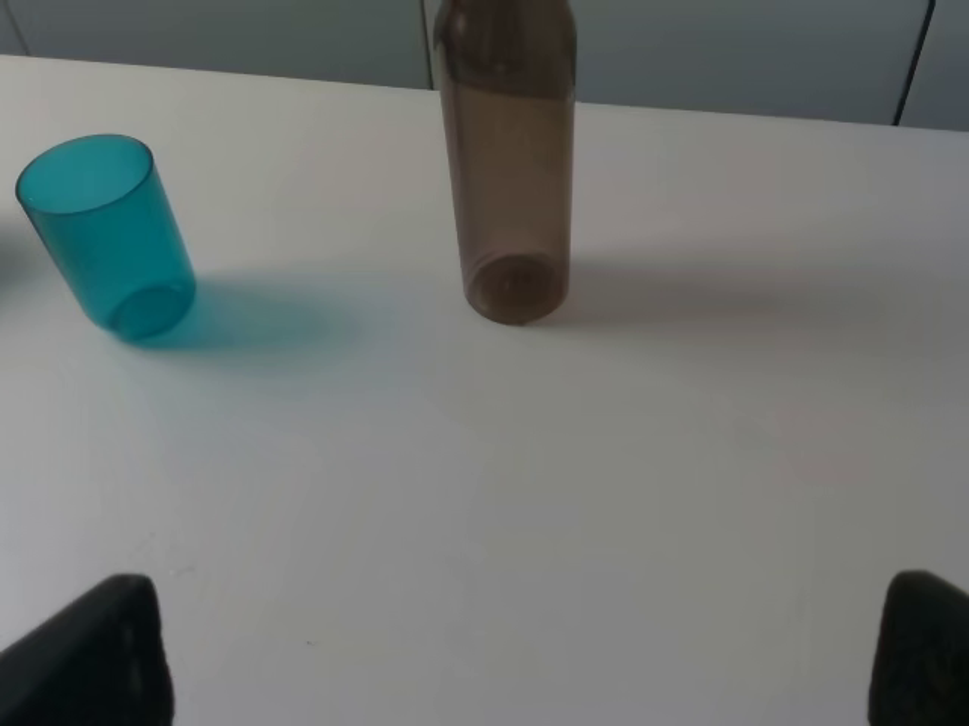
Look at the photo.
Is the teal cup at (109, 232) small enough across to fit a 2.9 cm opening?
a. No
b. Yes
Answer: a.
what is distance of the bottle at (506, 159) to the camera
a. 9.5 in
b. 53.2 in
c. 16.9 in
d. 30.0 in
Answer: c.
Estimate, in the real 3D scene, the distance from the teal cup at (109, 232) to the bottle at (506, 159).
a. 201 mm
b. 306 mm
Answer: a.
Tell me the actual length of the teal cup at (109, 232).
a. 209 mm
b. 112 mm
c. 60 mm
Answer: b.
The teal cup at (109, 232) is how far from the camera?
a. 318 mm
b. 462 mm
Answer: b.
